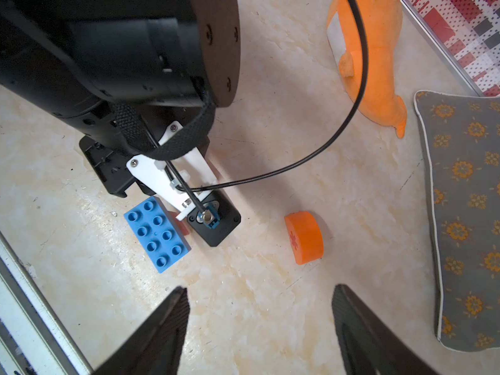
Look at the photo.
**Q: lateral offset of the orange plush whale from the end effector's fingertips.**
right 183 mm

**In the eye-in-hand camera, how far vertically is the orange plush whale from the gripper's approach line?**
up 44 mm

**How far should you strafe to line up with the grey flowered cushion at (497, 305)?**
right 318 mm

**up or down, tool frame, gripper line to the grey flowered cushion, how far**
down 173 mm

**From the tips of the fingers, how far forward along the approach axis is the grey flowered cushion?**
124 mm

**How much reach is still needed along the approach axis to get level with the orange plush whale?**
269 mm

